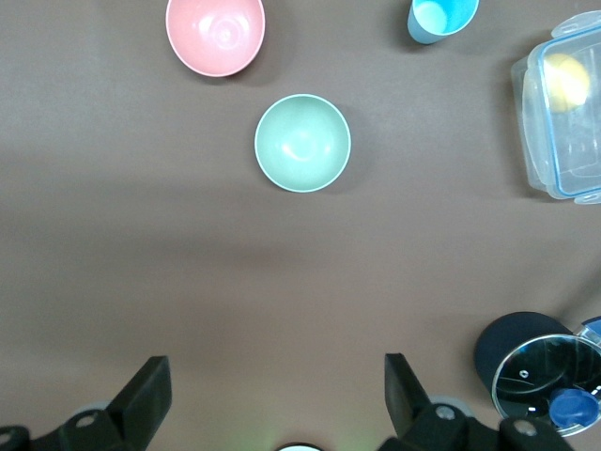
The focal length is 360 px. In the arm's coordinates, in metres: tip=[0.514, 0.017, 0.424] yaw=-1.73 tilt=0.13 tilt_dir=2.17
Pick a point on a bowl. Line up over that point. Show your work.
Bowl: pixel (303, 135)
Going straight down, the gripper lands at: (319, 209)
Offset right in the picture: about -0.022 m
Offset up in the picture: about 0.114 m
Picture right, in the arm's axes = (cos(yaw), sin(yaw)) = (cos(-1.73), sin(-1.73)) = (-0.159, -0.987)
Picture up, in the arm's axes = (-sin(yaw), cos(yaw)) = (0.987, -0.159)
Move = offset right * picture right + offset up * picture up = -0.022 * (-0.159, -0.987) + 0.114 * (0.987, -0.159) = (0.116, 0.004) m
Target = tip + move = (0.514, 0.017) + (0.116, 0.004) = (0.630, 0.021) m
Distance to move = sqrt(0.116^2 + 0.004^2) = 0.116 m
Lined up before moving (within 0.02 m)? 0.116 >= 0.02, so no
